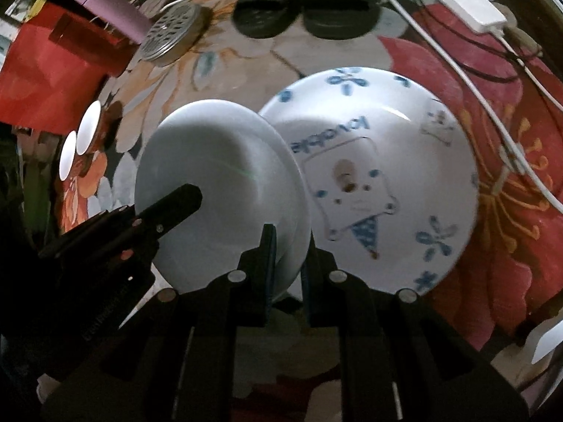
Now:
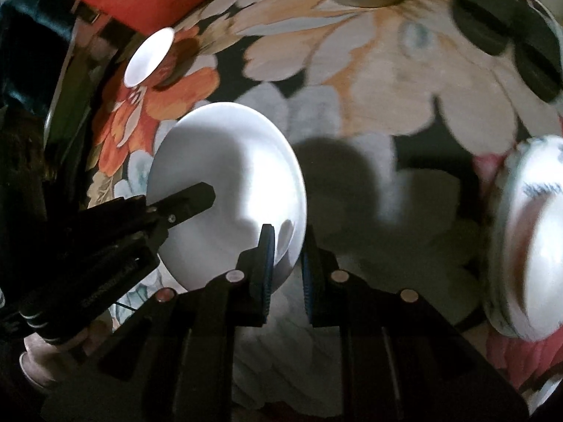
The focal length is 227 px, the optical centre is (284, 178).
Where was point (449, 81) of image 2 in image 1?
[225, 90]
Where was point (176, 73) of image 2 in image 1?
[88, 161]
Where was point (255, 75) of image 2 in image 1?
[121, 149]
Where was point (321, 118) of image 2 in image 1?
hidden
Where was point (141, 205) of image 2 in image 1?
moved
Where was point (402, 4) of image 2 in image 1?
[199, 40]
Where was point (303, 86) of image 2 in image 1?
[141, 147]
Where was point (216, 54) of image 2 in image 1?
[103, 140]
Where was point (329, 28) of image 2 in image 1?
[152, 94]
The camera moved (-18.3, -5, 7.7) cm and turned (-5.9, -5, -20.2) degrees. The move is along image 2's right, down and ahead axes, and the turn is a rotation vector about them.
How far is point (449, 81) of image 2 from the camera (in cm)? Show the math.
Same point in image 1: (225, 90)
Lens distortion: too large to triangulate
Depth by eye ≈ 18.1 cm
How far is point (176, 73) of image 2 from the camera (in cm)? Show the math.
Same point in image 1: (88, 161)
Lens distortion: too large to triangulate
Depth by eye ≈ 31.1 cm
